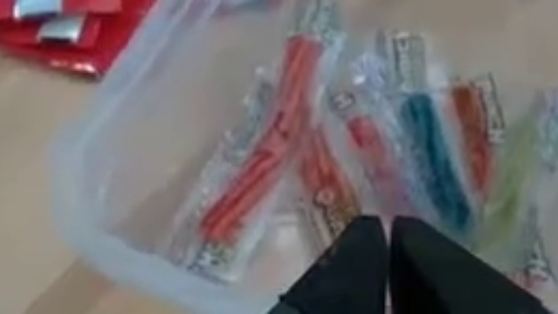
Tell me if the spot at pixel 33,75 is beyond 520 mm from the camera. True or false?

false

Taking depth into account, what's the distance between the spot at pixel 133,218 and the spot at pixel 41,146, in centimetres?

4.5

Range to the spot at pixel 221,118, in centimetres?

26.5

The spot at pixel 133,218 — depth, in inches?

9.5

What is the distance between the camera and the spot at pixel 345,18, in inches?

11.5

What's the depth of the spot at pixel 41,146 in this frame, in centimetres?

25.4

